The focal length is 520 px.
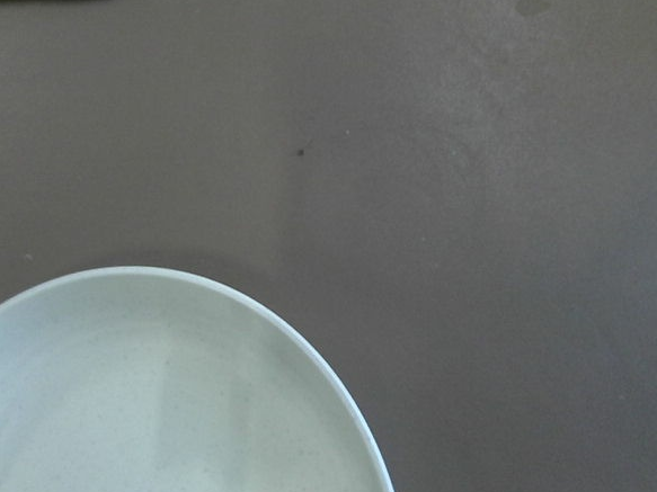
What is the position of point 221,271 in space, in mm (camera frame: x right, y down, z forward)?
(-44, 11, 213)

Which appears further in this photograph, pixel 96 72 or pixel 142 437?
pixel 96 72

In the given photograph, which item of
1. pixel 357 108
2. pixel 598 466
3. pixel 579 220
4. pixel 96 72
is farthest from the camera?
pixel 96 72

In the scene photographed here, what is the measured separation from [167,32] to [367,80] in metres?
0.103

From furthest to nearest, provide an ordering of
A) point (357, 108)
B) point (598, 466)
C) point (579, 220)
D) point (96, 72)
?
1. point (96, 72)
2. point (357, 108)
3. point (579, 220)
4. point (598, 466)

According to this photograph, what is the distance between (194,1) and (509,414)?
0.229 metres

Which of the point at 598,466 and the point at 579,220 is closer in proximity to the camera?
the point at 598,466

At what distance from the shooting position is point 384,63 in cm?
22.3

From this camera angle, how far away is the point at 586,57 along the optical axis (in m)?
0.208

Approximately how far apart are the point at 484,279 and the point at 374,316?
0.043 meters

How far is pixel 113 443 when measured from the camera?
197 millimetres

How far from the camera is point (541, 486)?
17.4 cm

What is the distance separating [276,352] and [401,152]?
94 mm

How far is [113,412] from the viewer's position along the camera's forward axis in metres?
0.199

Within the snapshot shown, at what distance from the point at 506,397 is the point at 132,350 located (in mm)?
140

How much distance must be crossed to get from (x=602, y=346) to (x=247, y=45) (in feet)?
0.629

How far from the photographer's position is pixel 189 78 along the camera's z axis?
0.240 meters

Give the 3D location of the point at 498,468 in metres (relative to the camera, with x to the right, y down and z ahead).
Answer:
(0.058, 0.076, 0.178)

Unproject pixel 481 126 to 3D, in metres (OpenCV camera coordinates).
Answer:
(0.061, -0.048, 0.208)

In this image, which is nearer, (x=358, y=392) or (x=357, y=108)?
(x=358, y=392)

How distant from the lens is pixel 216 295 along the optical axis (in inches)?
7.65

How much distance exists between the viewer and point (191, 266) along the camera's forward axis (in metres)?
0.217

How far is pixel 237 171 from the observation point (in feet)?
0.733
